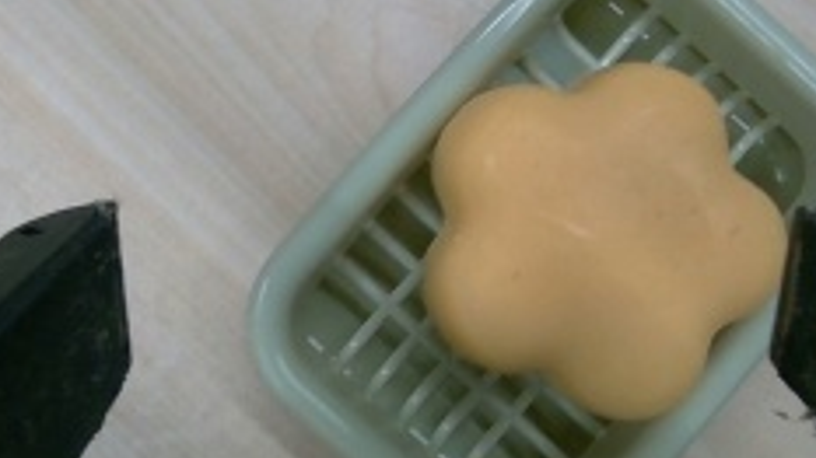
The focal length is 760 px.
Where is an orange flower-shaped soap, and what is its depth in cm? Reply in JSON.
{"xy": [597, 235], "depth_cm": 12.8}
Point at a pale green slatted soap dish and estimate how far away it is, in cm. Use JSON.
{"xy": [344, 379], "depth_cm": 15.7}
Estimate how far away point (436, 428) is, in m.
0.161
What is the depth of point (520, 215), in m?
0.128
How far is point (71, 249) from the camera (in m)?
0.081
